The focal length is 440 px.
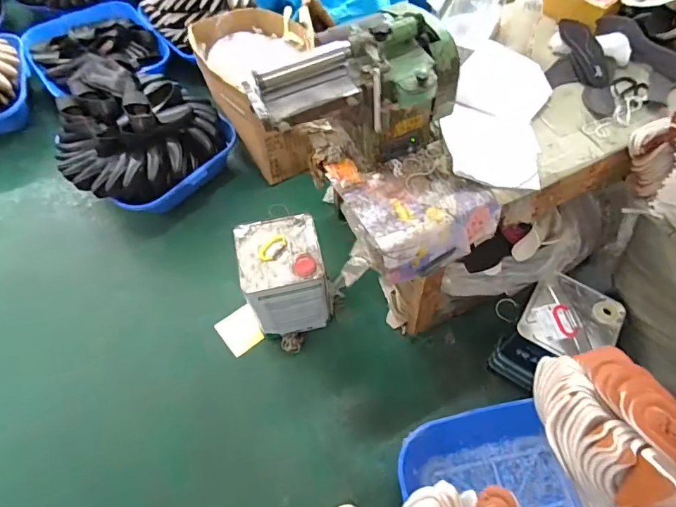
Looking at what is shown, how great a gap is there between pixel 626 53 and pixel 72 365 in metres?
2.083

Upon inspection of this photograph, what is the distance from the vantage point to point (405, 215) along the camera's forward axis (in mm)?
901

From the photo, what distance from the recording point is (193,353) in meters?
1.702

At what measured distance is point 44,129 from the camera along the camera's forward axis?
6.524ft

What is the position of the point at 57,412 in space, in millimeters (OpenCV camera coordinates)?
(-993, 567, 1642)

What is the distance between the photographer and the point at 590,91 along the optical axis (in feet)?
3.499

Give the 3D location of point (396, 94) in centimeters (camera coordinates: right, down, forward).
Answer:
(10.7, -29.0, 79.7)

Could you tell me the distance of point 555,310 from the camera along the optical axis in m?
1.137

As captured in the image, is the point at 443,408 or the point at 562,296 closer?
the point at 562,296

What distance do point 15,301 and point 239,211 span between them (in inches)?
34.40

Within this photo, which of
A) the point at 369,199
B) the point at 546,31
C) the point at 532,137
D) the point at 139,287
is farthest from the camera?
the point at 139,287

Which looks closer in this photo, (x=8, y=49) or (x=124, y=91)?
(x=124, y=91)

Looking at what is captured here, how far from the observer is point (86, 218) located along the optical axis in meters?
1.796

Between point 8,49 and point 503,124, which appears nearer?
point 503,124

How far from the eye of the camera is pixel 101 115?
5.211ft

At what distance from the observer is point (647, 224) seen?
0.976 meters

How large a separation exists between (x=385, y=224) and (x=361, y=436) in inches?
29.40

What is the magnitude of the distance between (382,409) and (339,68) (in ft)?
3.362

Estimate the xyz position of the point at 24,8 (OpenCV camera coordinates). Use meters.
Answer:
(-1.485, -1.171, 2.213)

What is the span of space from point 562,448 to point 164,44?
2141mm

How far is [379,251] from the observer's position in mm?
870

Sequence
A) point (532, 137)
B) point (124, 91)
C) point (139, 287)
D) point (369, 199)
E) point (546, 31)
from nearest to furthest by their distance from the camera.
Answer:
point (369, 199)
point (532, 137)
point (546, 31)
point (124, 91)
point (139, 287)

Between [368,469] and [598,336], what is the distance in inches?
28.42
